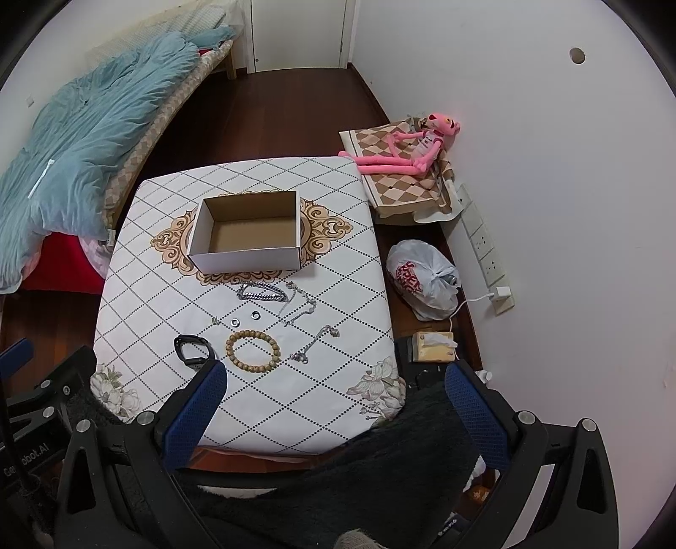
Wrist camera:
Out of the white plastic bag located at column 424, row 279 and the empty white cardboard box located at column 246, row 237, the one further from the camera is the white plastic bag.
Of the patterned table located at column 338, row 275 and the wall power strip located at column 485, row 253, the shallower in depth is the patterned table.
From the lens, the tissue box located at column 435, row 346 is about 77 centimeters away.
The physical length of the white plastic bag located at column 424, row 279 comes to roughly 32 centimeters.
